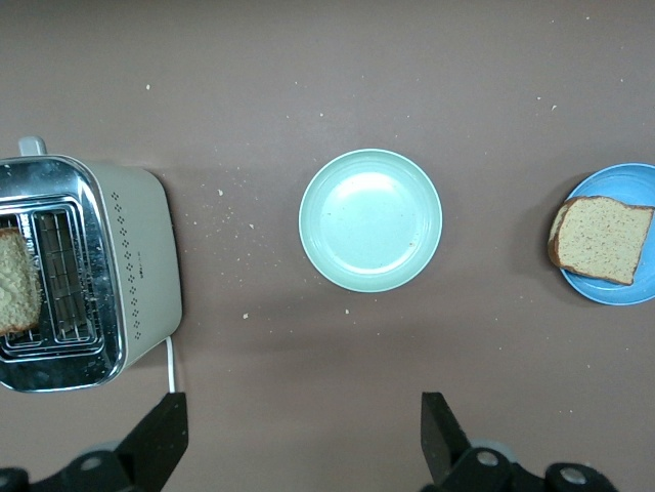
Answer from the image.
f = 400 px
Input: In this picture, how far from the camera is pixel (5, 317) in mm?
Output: approximately 393mm
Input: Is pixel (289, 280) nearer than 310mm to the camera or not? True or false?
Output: false
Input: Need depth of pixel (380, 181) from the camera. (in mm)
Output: approximately 558mm
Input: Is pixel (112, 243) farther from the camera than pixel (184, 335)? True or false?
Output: false
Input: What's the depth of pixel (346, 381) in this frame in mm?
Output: approximately 602mm
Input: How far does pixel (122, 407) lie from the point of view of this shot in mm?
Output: approximately 614mm
